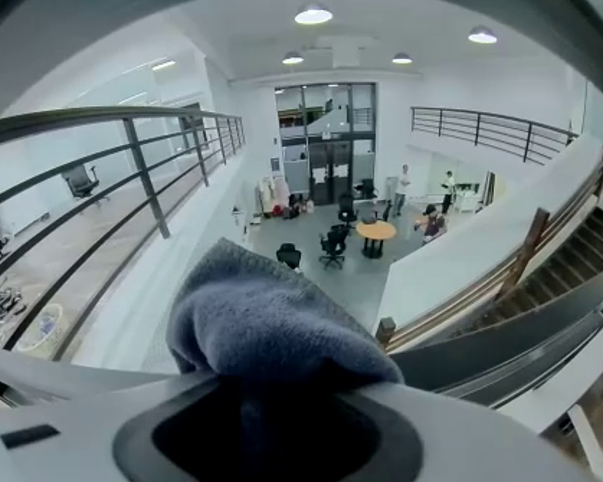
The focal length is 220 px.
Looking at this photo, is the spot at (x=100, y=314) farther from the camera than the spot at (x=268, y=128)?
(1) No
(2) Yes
1
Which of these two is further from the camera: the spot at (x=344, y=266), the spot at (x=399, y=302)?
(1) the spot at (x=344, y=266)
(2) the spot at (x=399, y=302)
1
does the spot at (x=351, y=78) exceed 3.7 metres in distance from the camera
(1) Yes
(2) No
1
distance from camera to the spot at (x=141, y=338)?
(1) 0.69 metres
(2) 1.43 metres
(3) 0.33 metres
1
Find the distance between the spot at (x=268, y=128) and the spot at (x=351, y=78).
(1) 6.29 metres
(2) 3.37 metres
2
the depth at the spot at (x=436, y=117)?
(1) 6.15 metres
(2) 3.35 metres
1
